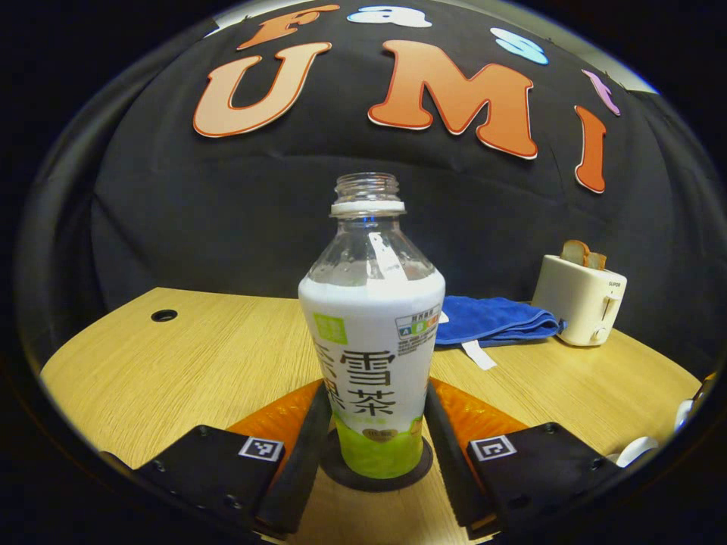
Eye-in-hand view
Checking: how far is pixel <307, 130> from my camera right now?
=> 33.4 centimetres
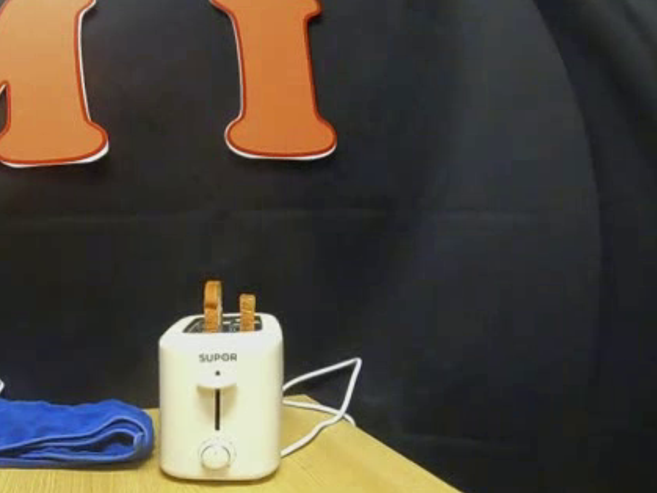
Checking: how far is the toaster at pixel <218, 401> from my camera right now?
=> 40.9 centimetres
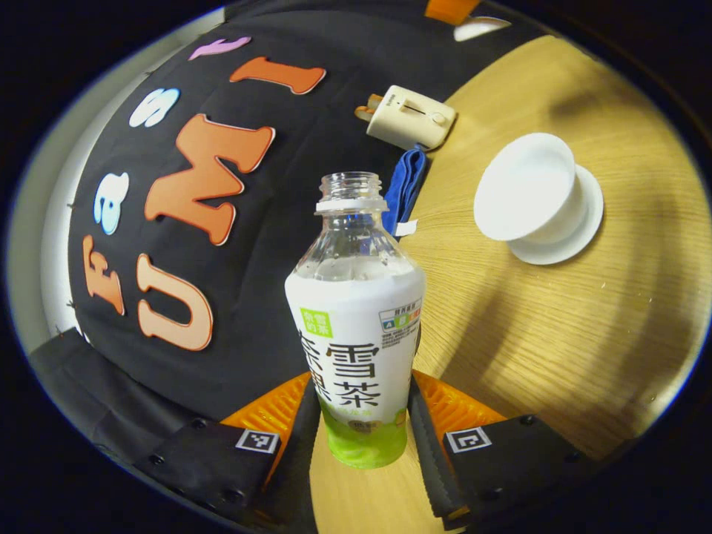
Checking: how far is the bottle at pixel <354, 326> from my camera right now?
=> 7.6 centimetres
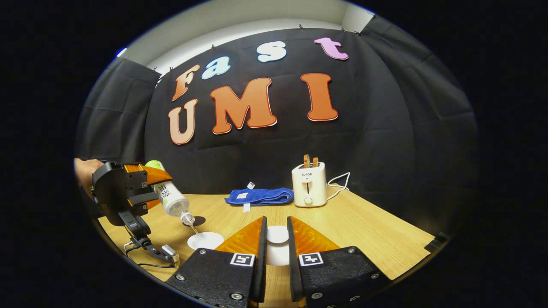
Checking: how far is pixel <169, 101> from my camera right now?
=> 76.0 centimetres
